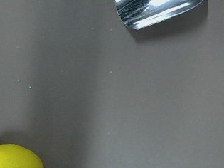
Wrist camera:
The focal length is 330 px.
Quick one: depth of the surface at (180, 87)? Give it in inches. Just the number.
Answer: 18.6
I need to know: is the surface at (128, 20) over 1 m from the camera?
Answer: no
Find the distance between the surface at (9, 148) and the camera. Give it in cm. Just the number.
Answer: 45.4
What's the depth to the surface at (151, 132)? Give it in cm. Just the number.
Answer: 47.3
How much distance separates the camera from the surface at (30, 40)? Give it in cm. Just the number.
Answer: 50.0
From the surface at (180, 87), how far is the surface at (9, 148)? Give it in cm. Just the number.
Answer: 24.3
